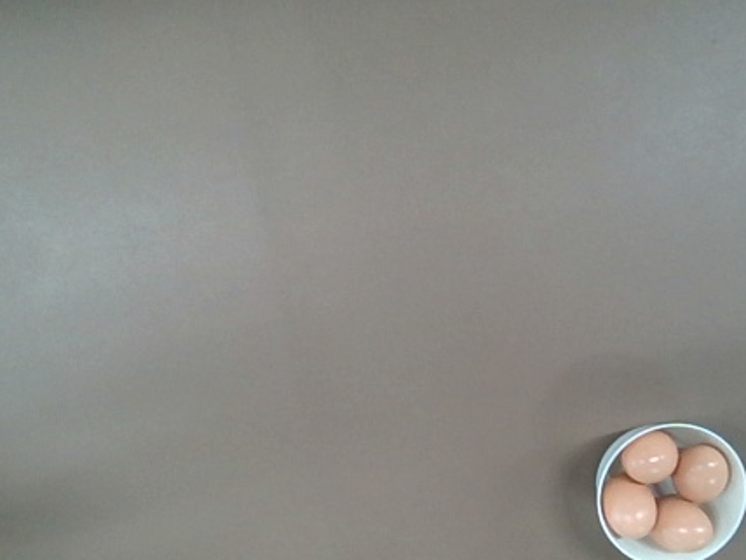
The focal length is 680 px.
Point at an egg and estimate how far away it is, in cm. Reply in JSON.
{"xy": [701, 473], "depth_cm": 52.3}
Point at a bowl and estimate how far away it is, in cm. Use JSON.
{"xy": [725, 508], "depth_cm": 53.4}
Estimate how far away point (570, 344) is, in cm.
55.6
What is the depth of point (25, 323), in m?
0.564
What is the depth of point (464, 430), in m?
0.568
